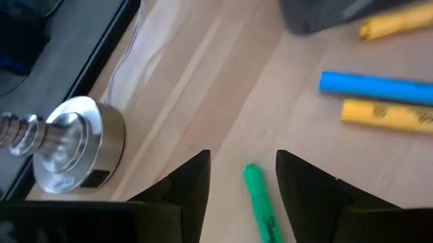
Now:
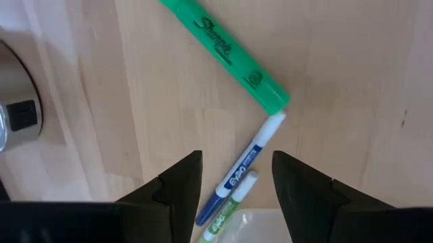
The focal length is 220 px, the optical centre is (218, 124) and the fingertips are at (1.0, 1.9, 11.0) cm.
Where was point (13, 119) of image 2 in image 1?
[89, 179]
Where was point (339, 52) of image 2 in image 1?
out of view
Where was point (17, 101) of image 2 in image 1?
[101, 169]
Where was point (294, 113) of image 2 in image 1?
out of view
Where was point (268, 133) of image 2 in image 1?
out of view
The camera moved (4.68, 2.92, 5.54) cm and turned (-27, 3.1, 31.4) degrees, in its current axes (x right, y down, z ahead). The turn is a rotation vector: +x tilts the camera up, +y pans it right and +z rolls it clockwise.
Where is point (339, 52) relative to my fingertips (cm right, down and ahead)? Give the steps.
Same point in image 1: out of view, so can't triangulate
Depth by eye: about 13.5 cm
Right of the camera = (x - centre x) * depth / focal length = (339 - 218) * 13.5 / 220 = 7.4 cm
Down from the camera = (y - centre y) * depth / focal length = (52 - 124) * 13.5 / 220 = -4.4 cm
From the fingertips = (right, down, depth) - fingertips = (7.4, -4.4, 13.5) - (1.0, 1.9, 11.0) = (6.4, -6.3, 2.5) cm
Is that point where the fingertips would close? no
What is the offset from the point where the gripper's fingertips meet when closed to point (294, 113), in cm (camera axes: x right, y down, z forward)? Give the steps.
Same point in image 1: out of view, so can't triangulate
Depth by eye: about 15.3 cm
Right of the camera = (x - centre x) * depth / focal length = (294 - 218) * 15.3 / 220 = 5.3 cm
Down from the camera = (y - centre y) * depth / focal length = (113 - 124) * 15.3 / 220 = -0.8 cm
From the fingertips = (right, down, depth) - fingertips = (5.3, -0.8, 15.3) - (1.0, 1.9, 11.0) = (4.3, -2.7, 4.3) cm
Is that point where the fingertips would close? no
